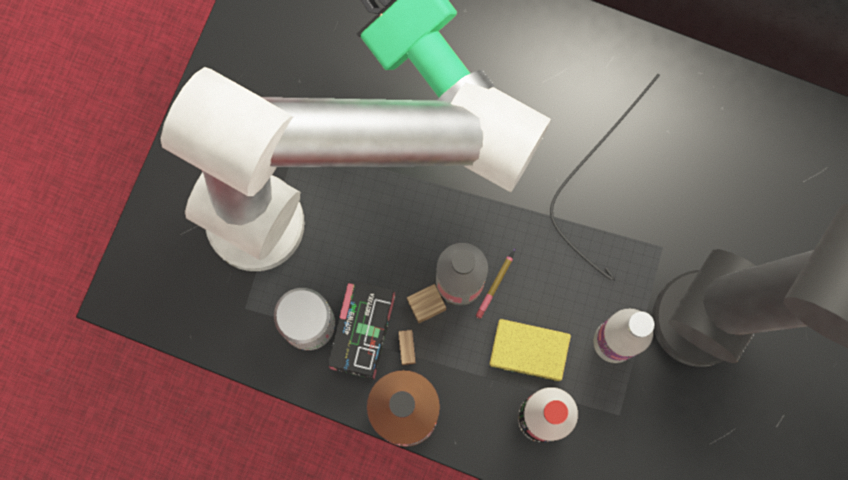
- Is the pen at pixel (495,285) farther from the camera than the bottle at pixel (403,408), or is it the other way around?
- The pen
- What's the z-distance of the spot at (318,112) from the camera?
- ~151 cm
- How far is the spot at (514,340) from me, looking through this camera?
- ~183 cm
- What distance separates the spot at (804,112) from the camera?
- ~191 cm
